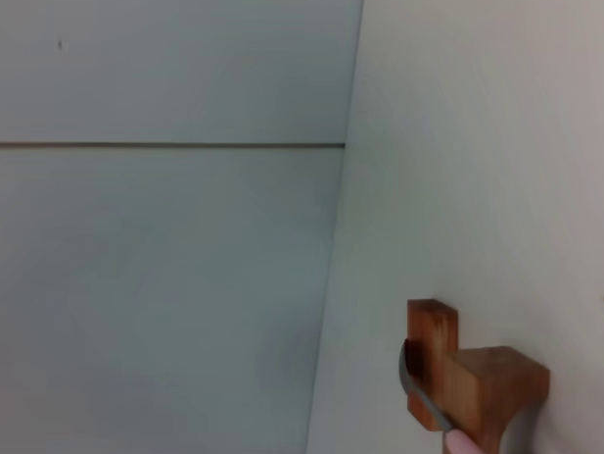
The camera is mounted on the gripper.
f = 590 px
Q: How far away from the viewer does the spot at pixel (444, 299) sit (millimetres)? No need to be exact. Tell me briefly.
A: The camera is 311 mm from the spot at pixel (444, 299).
Q: The spot at pixel (441, 82) or the spot at pixel (309, 112): which one is nearer the camera? Tell me briefly.
A: The spot at pixel (441, 82) is closest.
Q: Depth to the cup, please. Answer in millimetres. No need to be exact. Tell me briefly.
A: The camera can't see the cup from here.
Q: Is there a spoon in this image? Return a boolean.
A: true
